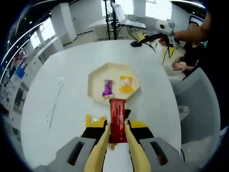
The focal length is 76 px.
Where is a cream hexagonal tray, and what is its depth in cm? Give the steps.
Position in the image: (93, 80)
Edge pixels: (87, 89), (135, 75)
Span in pixels = √((135 - 87)² + (89 - 75)²) = 50 px
Physical span ≈ 20.2 cm
Depth = focal length · physical span / span in pixels = 76 · 20.2 / 50 = 30.7 cm
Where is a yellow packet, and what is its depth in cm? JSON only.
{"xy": [126, 83], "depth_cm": 29.3}
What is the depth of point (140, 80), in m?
0.324
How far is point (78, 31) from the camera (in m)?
3.164
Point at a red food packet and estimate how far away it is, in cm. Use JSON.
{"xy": [117, 115], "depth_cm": 13.6}
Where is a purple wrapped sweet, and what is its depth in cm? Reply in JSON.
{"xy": [107, 88], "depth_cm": 28.2}
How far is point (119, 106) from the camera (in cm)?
14.8
